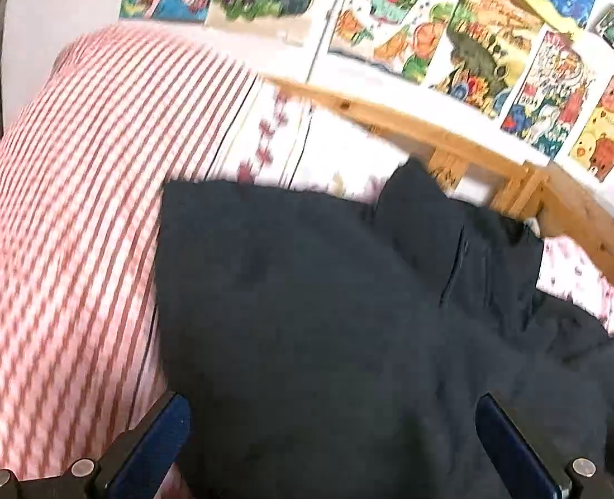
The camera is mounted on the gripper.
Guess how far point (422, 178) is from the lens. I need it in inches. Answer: 11.8 inches.
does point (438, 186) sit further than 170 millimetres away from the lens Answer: Yes.
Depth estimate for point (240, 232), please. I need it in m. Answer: 0.203 metres.
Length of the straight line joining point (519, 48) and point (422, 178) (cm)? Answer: 79.0 centimetres.
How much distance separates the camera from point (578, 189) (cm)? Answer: 74.2 centimetres.
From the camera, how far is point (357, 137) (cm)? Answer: 36.3 centimetres.
